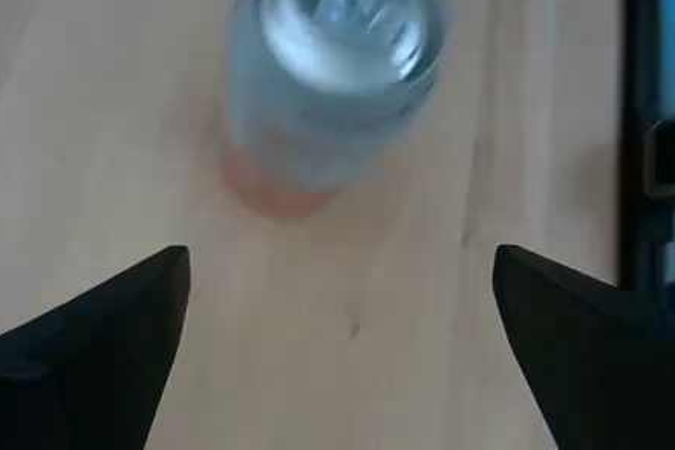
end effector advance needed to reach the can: 4.1 centimetres.
